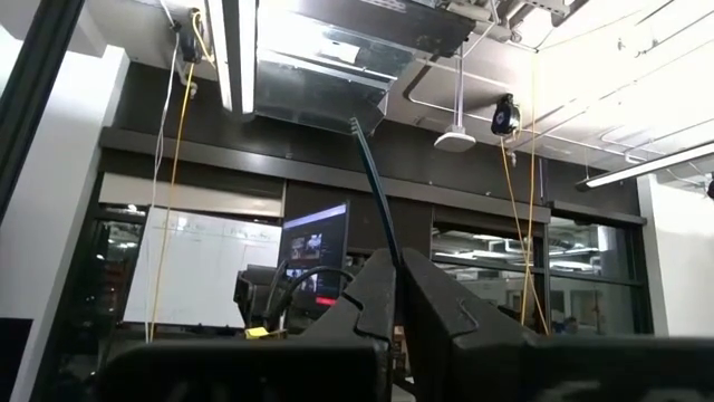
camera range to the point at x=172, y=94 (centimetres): 329
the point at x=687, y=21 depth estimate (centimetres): 229
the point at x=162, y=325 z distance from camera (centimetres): 279
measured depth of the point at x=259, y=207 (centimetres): 339
